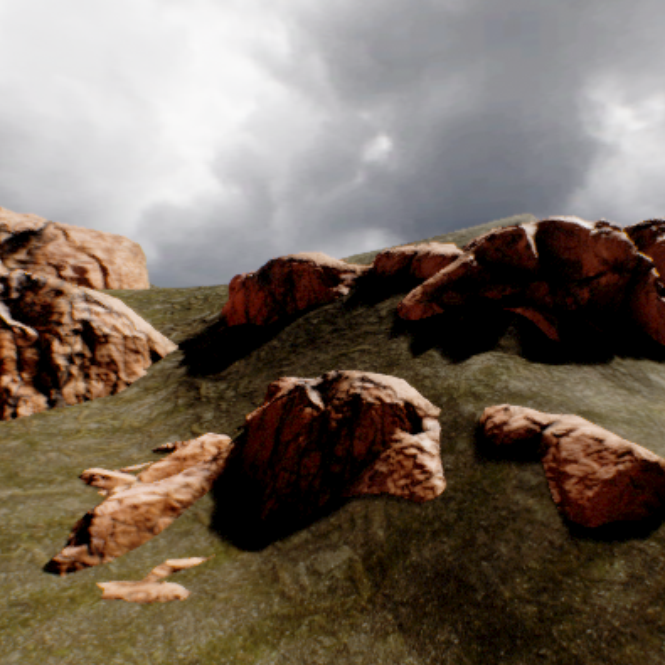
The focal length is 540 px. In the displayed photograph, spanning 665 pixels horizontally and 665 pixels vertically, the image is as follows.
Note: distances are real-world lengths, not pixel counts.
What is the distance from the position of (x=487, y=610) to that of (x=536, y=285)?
1332cm

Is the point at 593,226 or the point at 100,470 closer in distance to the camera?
the point at 100,470

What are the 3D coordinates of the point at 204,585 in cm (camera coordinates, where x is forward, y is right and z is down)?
(1235, -279, 571)

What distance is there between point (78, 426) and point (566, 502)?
1789 cm

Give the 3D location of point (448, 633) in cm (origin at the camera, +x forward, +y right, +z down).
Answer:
(962, 220, 567)

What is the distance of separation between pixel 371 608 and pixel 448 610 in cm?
162

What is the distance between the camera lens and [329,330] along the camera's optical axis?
934 inches

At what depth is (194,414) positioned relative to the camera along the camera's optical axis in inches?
841

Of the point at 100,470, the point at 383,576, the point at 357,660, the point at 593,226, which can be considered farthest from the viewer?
the point at 593,226

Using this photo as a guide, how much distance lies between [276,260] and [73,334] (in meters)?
9.98

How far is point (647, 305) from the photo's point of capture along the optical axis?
19.8 meters

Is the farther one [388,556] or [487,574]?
[388,556]

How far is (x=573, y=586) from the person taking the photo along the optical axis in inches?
372

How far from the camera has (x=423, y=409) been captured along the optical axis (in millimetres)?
15426

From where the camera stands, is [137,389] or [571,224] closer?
[571,224]

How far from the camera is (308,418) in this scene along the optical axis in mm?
15524

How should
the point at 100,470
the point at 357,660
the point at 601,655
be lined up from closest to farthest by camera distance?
the point at 601,655 < the point at 357,660 < the point at 100,470

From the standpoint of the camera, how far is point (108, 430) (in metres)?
21.4

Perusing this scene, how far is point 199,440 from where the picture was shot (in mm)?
18789

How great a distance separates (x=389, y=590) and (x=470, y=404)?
6.08m

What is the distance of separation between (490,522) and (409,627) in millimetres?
2849

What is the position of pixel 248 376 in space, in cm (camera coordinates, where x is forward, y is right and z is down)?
(2323, -335, 190)

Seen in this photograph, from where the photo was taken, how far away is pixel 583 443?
12025 millimetres
